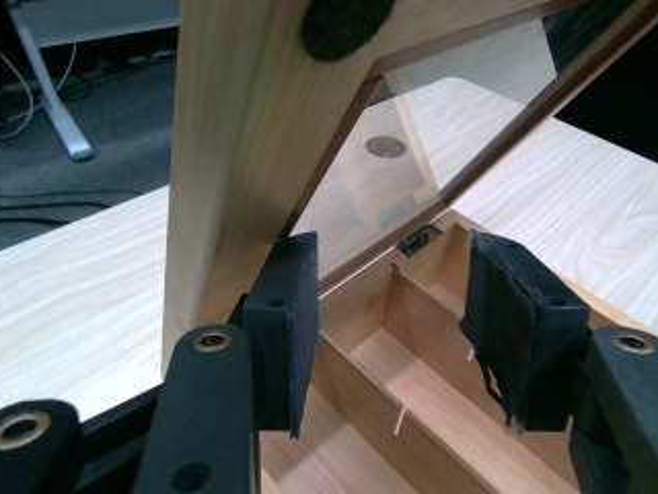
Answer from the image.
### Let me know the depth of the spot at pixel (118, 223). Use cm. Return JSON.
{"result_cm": 42.9}

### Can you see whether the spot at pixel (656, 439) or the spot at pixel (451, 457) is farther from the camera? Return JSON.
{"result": "spot at pixel (451, 457)"}

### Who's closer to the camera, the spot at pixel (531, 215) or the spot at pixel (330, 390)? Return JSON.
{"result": "spot at pixel (330, 390)"}

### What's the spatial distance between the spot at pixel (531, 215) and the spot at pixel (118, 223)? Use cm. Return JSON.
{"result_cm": 40.9}

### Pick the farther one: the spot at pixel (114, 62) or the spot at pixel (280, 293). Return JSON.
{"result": "spot at pixel (114, 62)"}

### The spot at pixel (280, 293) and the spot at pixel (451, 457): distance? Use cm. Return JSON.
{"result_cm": 17.3}

